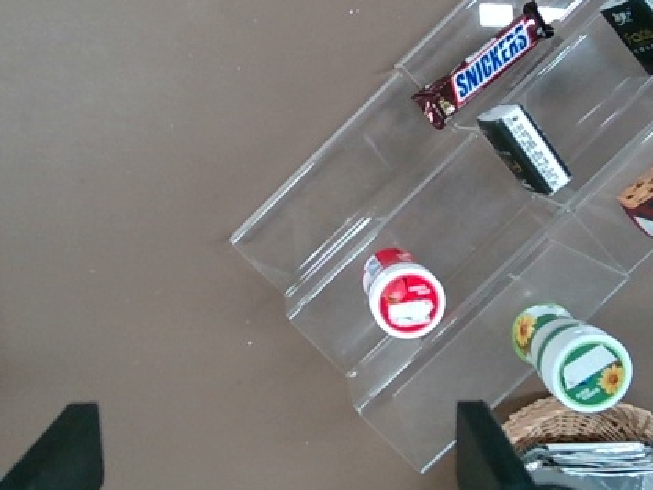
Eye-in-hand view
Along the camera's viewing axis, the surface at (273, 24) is 57.4 centimeters out.
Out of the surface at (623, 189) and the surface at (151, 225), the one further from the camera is the surface at (151, 225).
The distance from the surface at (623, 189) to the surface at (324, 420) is 36.6 centimeters.
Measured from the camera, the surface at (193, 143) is 59.5 centimeters away.
